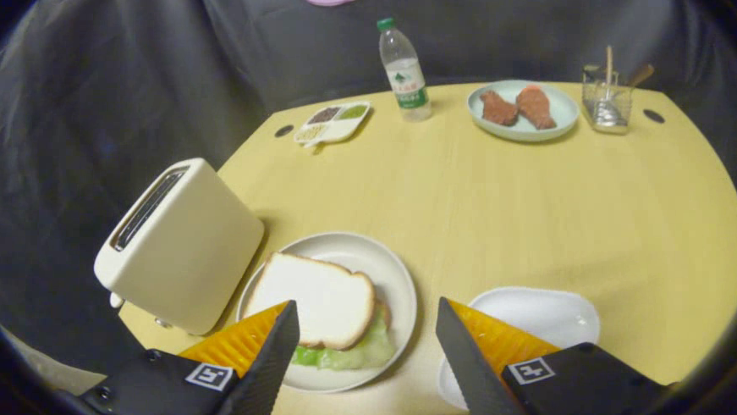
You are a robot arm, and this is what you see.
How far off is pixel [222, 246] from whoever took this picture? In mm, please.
Maybe 324 mm.
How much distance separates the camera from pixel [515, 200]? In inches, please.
It's 12.6 in away.
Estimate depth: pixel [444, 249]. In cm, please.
31.2 cm or so.
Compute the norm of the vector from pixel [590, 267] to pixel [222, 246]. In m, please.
About 0.444 m apart.
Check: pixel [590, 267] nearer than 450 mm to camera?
yes
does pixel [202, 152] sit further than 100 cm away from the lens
no
